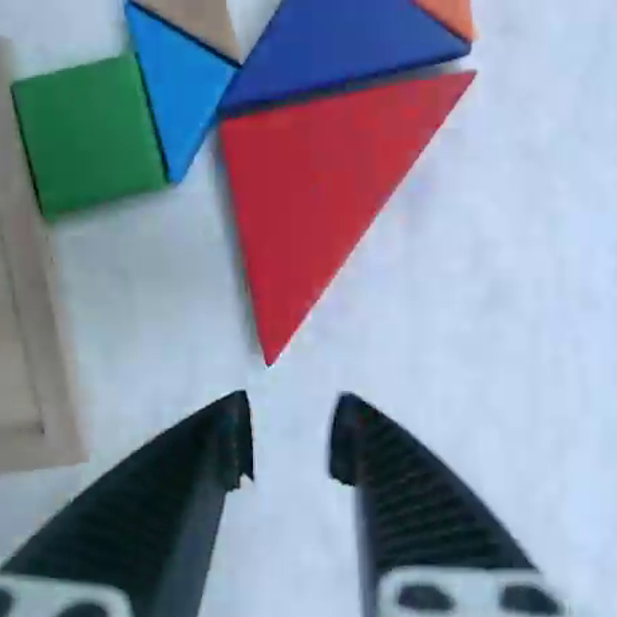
width across the green square	3.6cm
the light blue triangle seen at (177, 80) distance from lens	16.8cm
estimated 3D distance, the green square seen at (89, 131) to the big red triangle seen at (323, 188)	6.7cm
